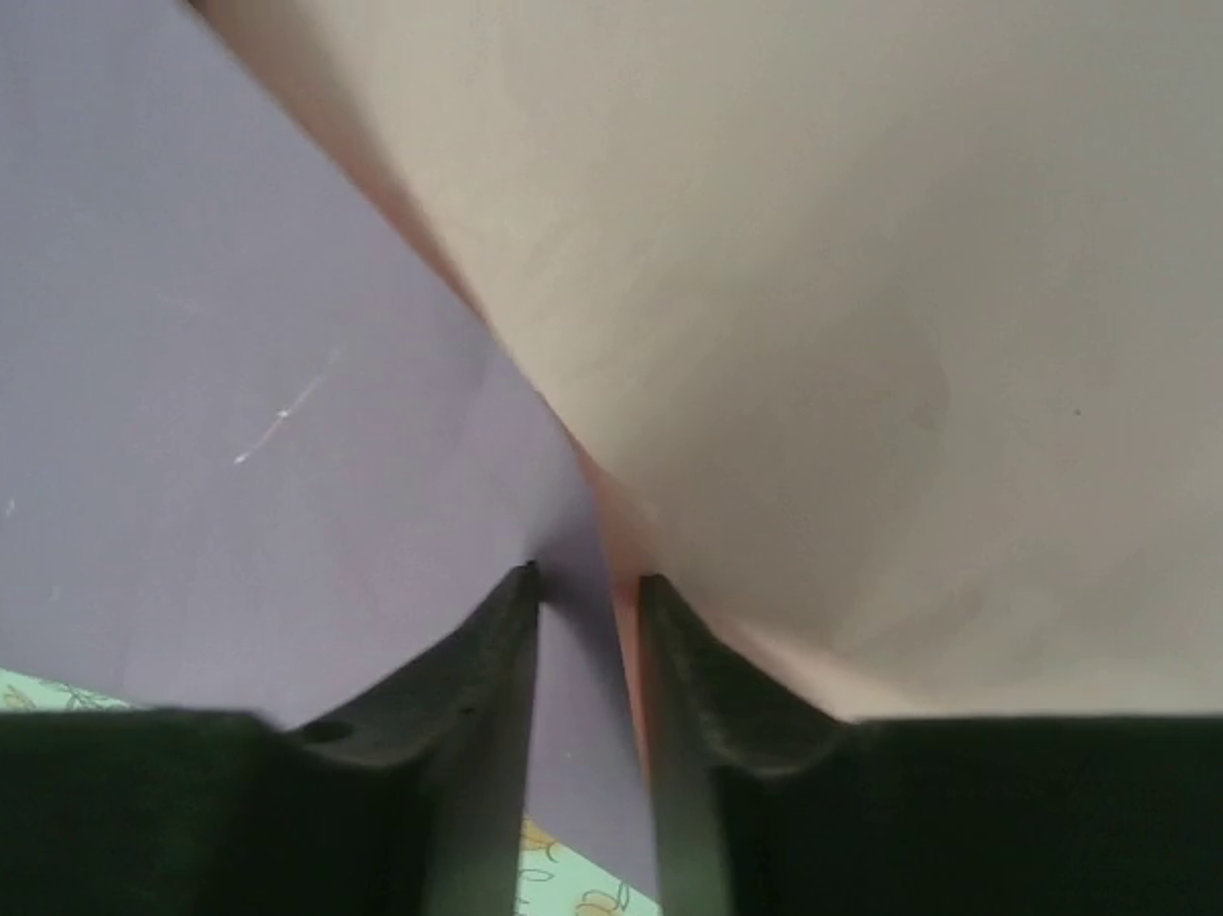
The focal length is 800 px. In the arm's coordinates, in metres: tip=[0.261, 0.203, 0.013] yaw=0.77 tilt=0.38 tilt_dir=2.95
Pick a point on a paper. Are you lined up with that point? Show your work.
Paper: at (247, 306)
Going straight down, the gripper lands at: (589, 580)
Error right in the image ≈ -0.058 m
Error up in the image ≈ 0.051 m
Image right, in the arm's axes = (cos(yaw), sin(yaw)) = (cos(0.77), sin(0.77)) = (0.718, 0.696)
Image up, in the arm's axes = (-sin(yaw), cos(yaw)) = (-0.696, 0.718)
Move = error right × image right + error up × image up = -0.058 × (0.718, 0.696) + 0.051 × (-0.696, 0.718) = (-0.077, -0.004) m
Goal = tip + move = (0.261, 0.203) + (-0.077, -0.004) = (0.184, 0.199) m
Distance to move = √((-0.077)² + (-0.004)²) = 0.077 m
Lined up (within 0.02 m)? 0.077 ≥ 0.02, so no
